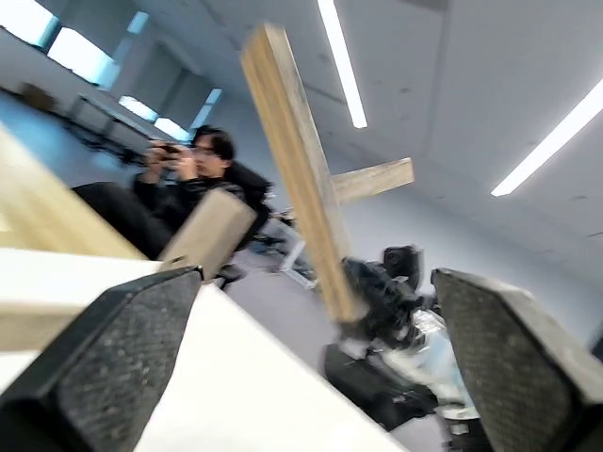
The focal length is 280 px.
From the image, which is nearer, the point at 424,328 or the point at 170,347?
the point at 170,347

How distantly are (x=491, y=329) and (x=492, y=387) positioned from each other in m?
0.01

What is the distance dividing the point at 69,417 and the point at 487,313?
0.08m

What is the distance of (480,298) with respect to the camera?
0.226ft

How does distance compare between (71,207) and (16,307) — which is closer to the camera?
(16,307)

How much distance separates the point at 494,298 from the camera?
2.51 inches

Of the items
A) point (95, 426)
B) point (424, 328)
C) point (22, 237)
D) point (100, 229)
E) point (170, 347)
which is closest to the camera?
point (95, 426)

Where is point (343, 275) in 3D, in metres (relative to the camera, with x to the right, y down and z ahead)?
(0.030, 0.025, 0.254)

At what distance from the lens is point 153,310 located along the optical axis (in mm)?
67

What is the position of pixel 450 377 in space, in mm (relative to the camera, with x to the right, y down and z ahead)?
(150, 138, 306)

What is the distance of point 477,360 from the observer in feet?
0.22

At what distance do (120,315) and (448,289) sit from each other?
0.08 m

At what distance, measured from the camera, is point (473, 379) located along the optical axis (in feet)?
0.23

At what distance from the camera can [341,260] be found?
25.1cm

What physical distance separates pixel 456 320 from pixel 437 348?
25.3 cm

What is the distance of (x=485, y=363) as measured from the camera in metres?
0.07

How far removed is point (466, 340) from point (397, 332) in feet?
0.68

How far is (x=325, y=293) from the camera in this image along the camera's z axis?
0.865 ft

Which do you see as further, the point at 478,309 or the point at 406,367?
the point at 406,367

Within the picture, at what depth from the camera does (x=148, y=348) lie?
65 millimetres

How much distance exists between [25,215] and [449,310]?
0.69 m

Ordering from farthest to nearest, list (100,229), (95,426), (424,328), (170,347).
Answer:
(100,229), (424,328), (170,347), (95,426)

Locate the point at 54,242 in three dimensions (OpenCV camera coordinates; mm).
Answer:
(-435, -10, 484)
